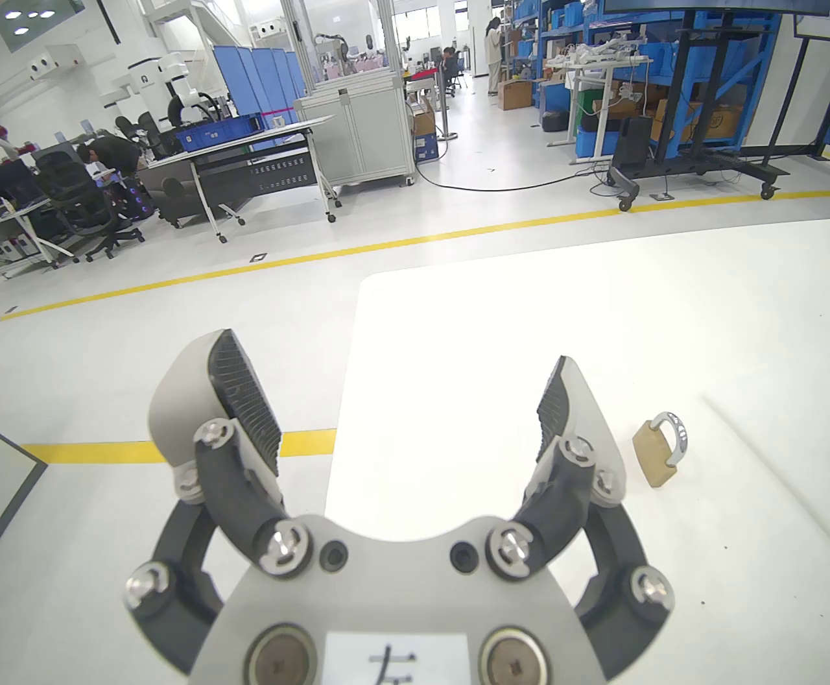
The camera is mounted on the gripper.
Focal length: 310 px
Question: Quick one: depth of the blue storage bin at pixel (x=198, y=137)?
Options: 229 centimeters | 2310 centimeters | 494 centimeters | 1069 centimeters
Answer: 229 centimeters

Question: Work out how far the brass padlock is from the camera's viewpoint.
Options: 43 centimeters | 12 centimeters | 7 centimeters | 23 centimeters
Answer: 23 centimeters

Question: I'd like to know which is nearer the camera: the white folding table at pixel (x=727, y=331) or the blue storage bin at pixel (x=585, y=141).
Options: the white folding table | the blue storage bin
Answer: the white folding table

